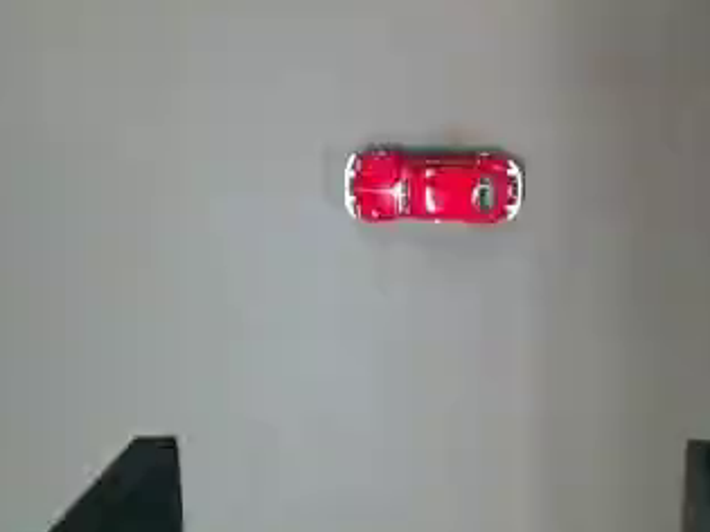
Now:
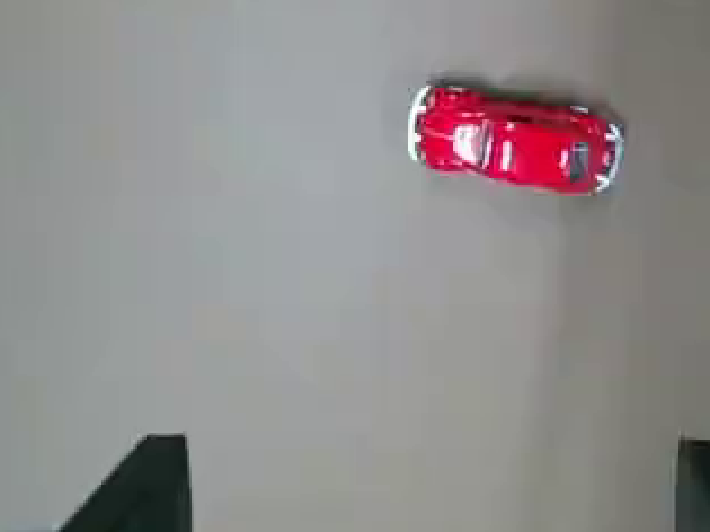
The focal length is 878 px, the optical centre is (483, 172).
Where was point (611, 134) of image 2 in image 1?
[512, 170]
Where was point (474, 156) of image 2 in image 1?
[400, 204]
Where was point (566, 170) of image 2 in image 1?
[477, 204]
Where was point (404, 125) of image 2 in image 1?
[340, 188]
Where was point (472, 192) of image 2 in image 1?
[405, 234]
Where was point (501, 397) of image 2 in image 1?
[465, 418]
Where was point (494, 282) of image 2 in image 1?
[440, 314]
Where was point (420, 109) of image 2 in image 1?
[351, 173]
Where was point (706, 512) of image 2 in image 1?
on the gripper
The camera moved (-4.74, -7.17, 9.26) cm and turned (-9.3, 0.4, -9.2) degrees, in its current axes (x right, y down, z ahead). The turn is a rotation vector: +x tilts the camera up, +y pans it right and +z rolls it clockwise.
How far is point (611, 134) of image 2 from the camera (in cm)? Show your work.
Same point in image 1: (512, 170)
Lens distortion: small
Corrected for the turn = (512, 170) rotated by (9.3, -0.4, 9.2) degrees = (518, 31)
Disparity in y = 31 - 134 = -103 px
Pixels from centre = 31 - 172 = -141 px
Depth = (focal length * move down - pixels from centre * move ahead) / disparity = (878 * (-7.17) - (-141) * 9.26) / (-103) = (-6295.26 - (-1305.66)) / (-103) = -4989.6 / (-103) = 48.4 cm
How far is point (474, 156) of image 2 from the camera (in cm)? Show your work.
Same point in image 1: (400, 204)
Lens distortion: small
Corrected for the turn = (400, 204) rotated by (9.3, -0.4, 9.2) degrees = (401, 47)
Disparity in y = 47 - 156 = -109 px
Pixels from centre = 47 - 172 = -125 px
Depth = (focal length * move down - pixels from centre * move ahead) / disparity = (878 * (-7.17) - (-125) * 9.26) / (-109) = (-6295.26 - (-1157.5)) / (-109) = -5137.76 / (-109) = 47.1 cm
